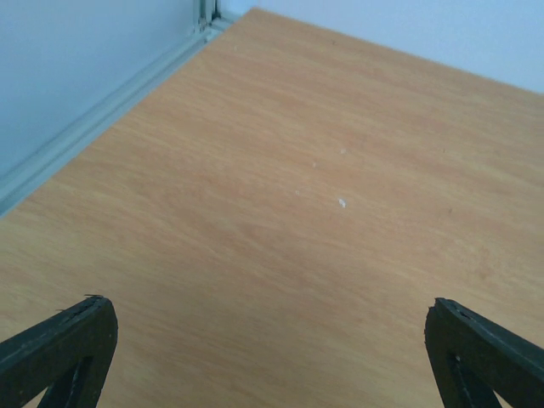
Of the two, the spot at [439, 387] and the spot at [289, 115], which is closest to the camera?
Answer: the spot at [439, 387]
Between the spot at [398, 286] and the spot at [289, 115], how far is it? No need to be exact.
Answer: 19 cm
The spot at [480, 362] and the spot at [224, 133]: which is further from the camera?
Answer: the spot at [224, 133]
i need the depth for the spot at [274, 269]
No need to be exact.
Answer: 21 cm
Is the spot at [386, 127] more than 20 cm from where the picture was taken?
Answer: yes
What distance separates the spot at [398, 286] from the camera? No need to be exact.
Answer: 22 cm
